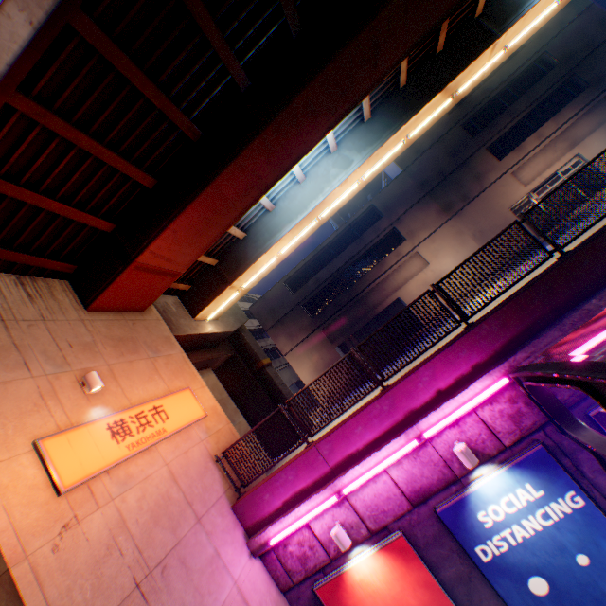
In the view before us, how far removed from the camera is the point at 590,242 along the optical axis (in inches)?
247

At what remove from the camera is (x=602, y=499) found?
5984 mm

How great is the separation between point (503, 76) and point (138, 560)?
3712 cm

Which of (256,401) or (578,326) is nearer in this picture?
(578,326)

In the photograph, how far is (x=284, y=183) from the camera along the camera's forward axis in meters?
12.7

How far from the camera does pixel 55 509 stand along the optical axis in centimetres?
515

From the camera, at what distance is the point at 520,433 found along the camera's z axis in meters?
6.37

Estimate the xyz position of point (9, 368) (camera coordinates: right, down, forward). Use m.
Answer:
(-5.88, 1.32, 6.08)

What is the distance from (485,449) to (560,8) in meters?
17.6

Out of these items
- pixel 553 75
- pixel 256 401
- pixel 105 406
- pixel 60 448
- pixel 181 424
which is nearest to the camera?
pixel 60 448

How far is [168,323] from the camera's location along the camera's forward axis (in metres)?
12.2

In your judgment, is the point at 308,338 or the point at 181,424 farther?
the point at 308,338

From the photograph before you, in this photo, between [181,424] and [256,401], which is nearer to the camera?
[181,424]

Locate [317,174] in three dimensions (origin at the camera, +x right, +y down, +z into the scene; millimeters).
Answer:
(619, -5412, 12781)

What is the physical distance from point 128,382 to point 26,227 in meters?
4.55

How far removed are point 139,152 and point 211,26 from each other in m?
3.25

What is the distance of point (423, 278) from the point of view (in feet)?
86.9

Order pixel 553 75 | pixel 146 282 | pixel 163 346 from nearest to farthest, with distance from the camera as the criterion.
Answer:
pixel 146 282 < pixel 163 346 < pixel 553 75

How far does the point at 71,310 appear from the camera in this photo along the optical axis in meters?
8.29

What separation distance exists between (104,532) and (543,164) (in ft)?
112

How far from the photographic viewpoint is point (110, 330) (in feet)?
29.2

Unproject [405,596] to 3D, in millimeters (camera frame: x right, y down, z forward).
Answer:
(2269, 6472, 6691)

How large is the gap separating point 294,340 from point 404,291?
1113 centimetres
